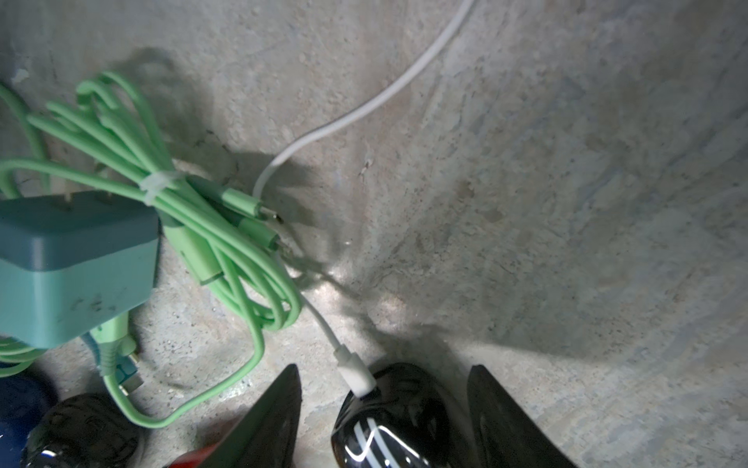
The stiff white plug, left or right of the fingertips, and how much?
1.1 cm left
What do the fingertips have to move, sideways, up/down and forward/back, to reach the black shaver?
0.2 cm right / 1.3 cm down / 0.6 cm back
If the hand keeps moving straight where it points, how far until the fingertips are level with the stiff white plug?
0.8 cm
